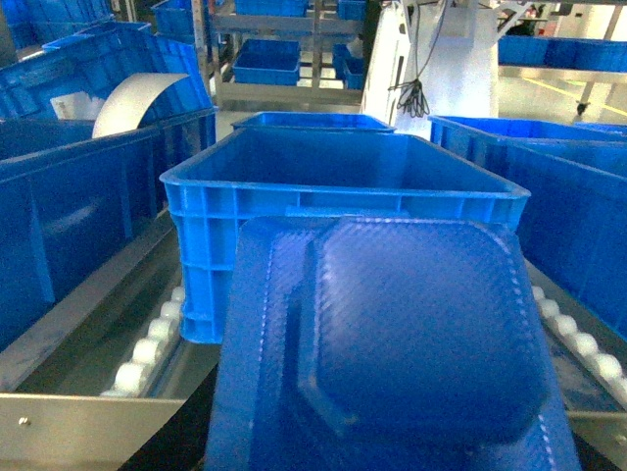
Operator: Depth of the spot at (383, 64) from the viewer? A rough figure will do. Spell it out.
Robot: One hundred forty-nine centimetres.
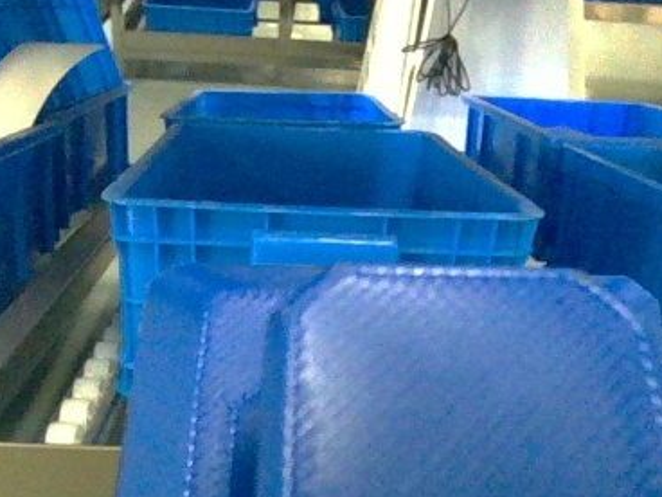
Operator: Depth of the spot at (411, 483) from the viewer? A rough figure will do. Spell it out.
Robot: Seven centimetres.
